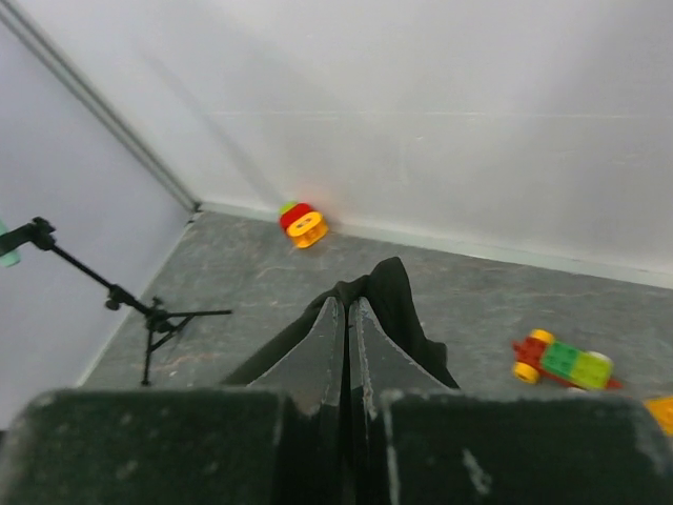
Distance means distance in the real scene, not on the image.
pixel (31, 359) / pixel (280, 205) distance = 52 cm
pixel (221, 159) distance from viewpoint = 83 cm
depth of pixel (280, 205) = 87 cm
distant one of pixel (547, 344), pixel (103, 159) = pixel (103, 159)
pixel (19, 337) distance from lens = 80 cm
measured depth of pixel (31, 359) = 82 cm
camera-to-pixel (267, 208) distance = 90 cm
